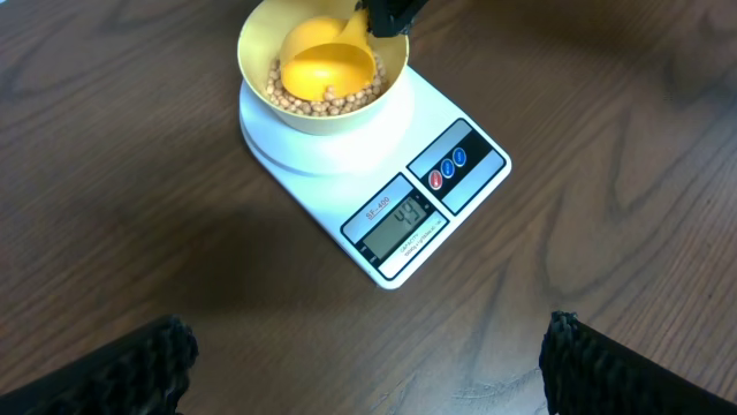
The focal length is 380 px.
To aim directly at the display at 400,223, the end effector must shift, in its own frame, down.
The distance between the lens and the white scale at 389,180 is 29.3 cm.
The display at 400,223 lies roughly 19.3 cm from the fingertips.
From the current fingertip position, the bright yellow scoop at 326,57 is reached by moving 2.9 cm to the left, 5.4 cm up and 19.0 cm forward.
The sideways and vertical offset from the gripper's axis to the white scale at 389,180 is 1.5 cm to the right and 3.7 cm down.
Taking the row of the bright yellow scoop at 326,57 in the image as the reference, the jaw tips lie below it.
